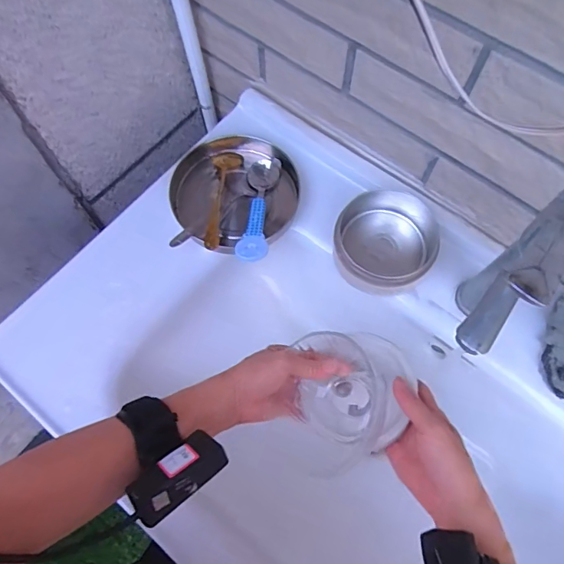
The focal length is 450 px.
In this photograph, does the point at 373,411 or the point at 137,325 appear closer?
the point at 373,411

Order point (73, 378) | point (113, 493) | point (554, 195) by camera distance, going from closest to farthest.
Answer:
point (113, 493)
point (554, 195)
point (73, 378)

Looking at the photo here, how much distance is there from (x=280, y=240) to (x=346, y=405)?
0.766 ft

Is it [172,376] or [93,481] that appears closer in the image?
[93,481]

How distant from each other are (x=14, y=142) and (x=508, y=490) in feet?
2.276

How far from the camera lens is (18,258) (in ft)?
2.125

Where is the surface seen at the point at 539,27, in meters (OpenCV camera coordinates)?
(0.193, -0.190, 0.339)

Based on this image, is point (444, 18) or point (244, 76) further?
point (244, 76)

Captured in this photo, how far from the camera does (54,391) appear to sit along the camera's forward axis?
0.482 meters

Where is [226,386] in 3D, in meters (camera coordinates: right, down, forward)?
(-0.049, 0.093, 0.402)

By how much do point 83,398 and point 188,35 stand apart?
47.4cm

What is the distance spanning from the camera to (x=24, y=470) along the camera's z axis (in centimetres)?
28.6

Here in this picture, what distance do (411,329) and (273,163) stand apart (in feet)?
0.896

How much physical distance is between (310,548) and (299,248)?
0.339m

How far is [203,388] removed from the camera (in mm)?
397

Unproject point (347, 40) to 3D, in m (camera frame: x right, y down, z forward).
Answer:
(0.068, -0.249, 0.468)

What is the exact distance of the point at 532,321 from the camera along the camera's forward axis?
1.675 feet

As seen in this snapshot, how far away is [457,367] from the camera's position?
21.06 inches

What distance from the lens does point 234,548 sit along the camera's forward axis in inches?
17.27

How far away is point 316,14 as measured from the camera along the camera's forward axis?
1.539ft

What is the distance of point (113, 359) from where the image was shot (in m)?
0.513

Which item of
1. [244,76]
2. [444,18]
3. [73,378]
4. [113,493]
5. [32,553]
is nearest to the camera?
[32,553]

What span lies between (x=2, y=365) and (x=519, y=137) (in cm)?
56.6
